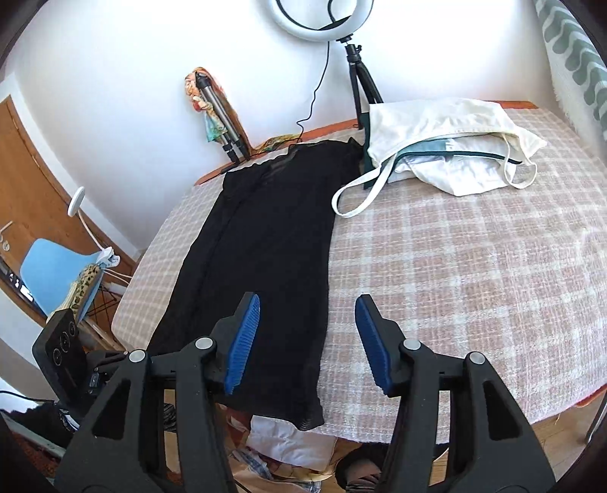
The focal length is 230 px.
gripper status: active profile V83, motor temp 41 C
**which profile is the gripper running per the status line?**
The gripper is running profile V83.

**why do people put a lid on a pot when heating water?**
The lid keeps heat in, so the water boils sooner.

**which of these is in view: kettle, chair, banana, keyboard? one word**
Chair

**How far back from the lens is the point at (120, 210)?**
Maybe 1170 millimetres.

**Which one is closer up, the point at (239, 134) or the cream cloth tote bag located at (448, 152)?**
It's the cream cloth tote bag located at (448, 152).

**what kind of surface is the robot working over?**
a table with a plaid cloth

**How far is the black tripod located at (357, 57) from where the picture was taken?**
384 millimetres.

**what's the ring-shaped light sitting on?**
The ring light is on top of a black tripod.

